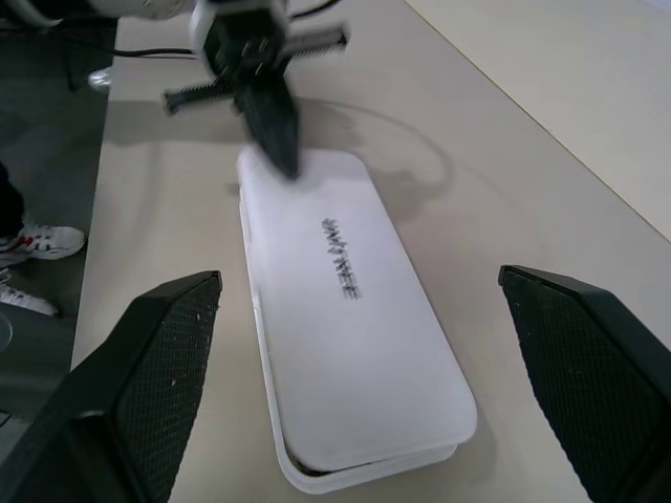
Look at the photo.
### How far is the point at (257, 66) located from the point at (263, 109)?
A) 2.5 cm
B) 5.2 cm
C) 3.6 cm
A)

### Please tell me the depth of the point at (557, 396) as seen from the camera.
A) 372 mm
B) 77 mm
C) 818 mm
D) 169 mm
B)

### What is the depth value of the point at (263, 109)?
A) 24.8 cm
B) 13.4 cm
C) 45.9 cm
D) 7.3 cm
A)

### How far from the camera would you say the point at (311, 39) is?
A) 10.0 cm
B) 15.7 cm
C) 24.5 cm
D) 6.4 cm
C)

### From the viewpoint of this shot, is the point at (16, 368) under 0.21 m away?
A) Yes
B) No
B)

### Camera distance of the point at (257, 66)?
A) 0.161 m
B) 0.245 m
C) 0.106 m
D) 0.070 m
B)

